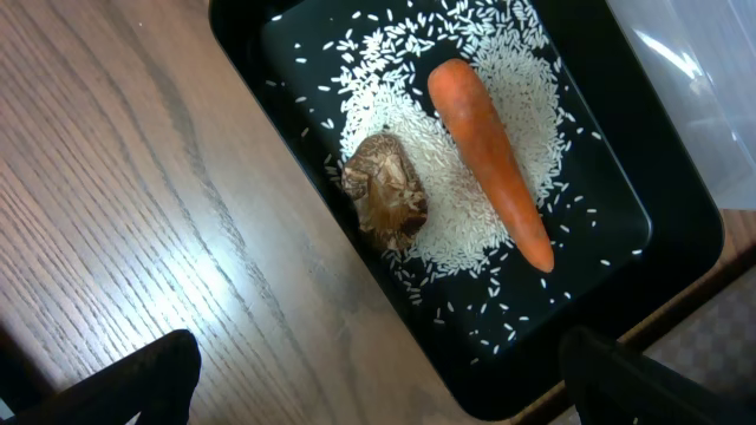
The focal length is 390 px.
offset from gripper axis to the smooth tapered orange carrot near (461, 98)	right 44 millimetres / up 36 millimetres
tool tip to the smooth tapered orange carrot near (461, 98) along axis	145 millimetres
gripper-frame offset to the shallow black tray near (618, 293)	right 154 millimetres / down 83 millimetres / forward 128 millimetres
